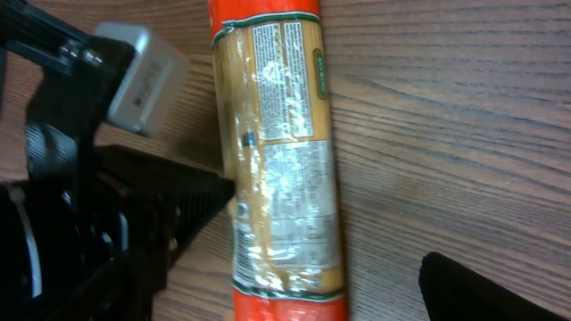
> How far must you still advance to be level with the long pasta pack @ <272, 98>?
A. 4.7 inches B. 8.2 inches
A
